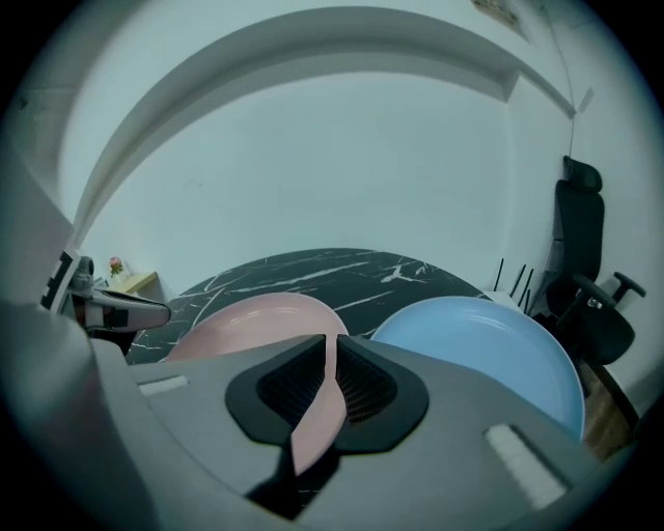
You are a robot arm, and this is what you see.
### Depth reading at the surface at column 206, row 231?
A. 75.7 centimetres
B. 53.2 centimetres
B

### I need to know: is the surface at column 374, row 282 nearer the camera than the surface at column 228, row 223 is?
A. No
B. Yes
B

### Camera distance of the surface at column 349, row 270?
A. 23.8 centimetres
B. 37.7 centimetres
B

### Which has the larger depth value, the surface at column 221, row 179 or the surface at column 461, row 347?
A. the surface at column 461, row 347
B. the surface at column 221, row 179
B

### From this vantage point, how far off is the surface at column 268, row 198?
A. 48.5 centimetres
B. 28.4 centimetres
A

